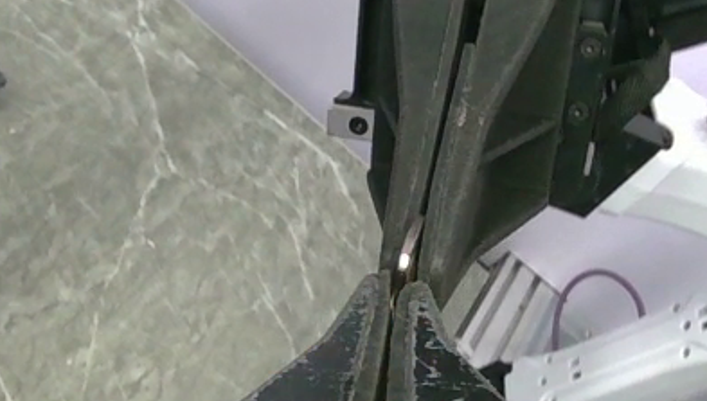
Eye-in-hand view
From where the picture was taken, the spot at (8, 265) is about 640 millimeters away.
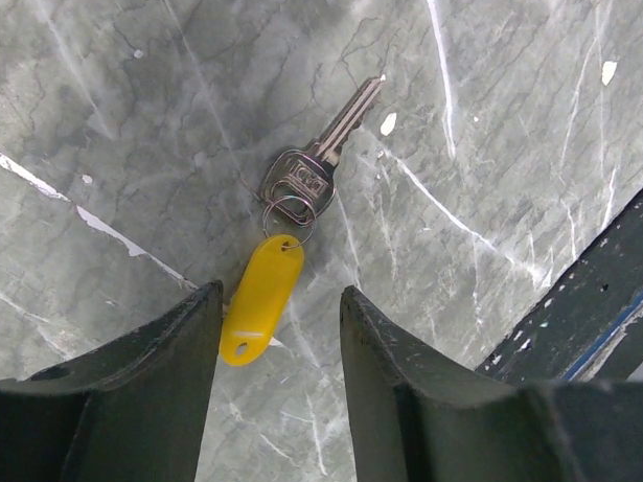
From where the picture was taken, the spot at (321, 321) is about 176 millimeters away.
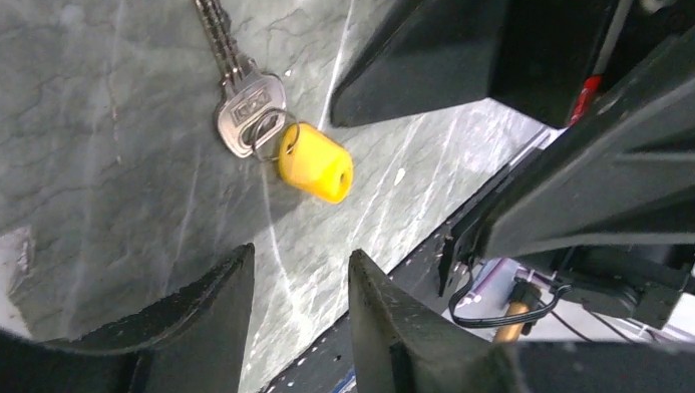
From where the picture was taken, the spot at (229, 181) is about 134 millimeters away.
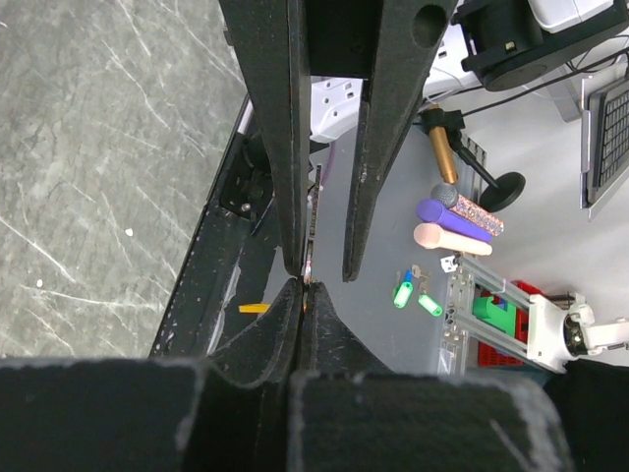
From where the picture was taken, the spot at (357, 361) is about 79 millimeters away.
